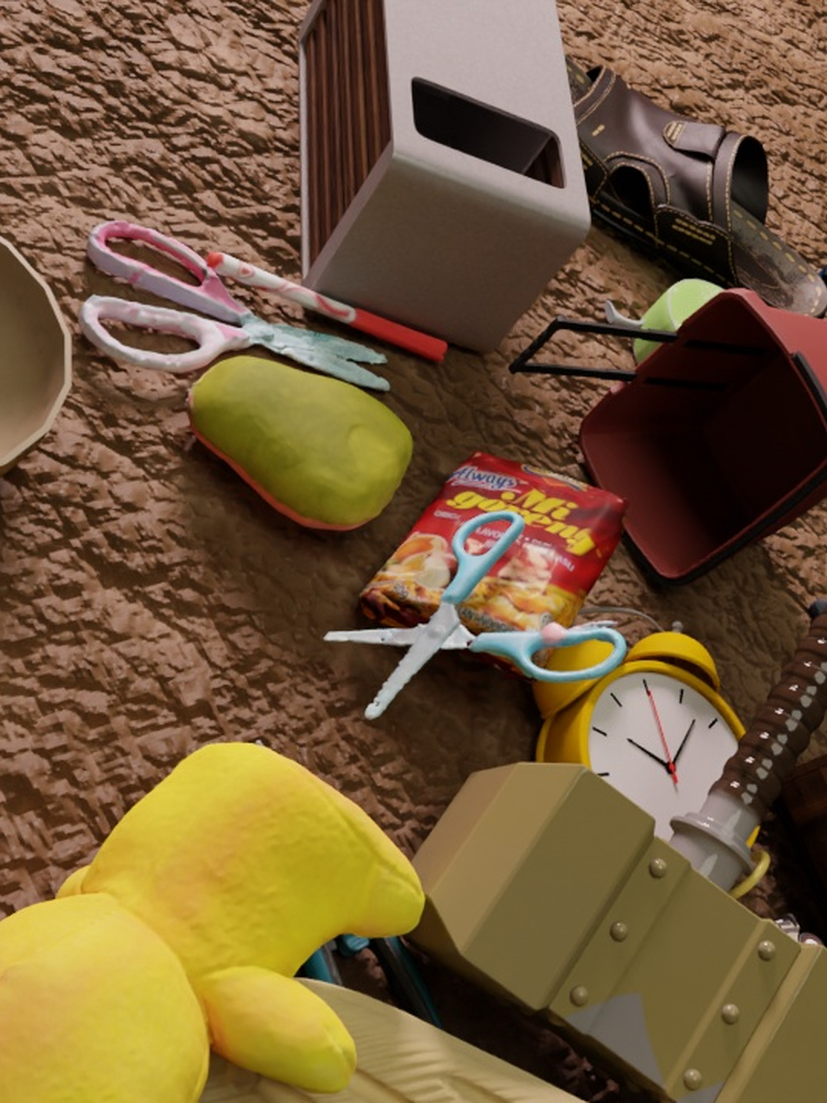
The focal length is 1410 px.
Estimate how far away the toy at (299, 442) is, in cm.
68.0
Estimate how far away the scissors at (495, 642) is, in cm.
62.8
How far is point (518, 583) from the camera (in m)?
0.672
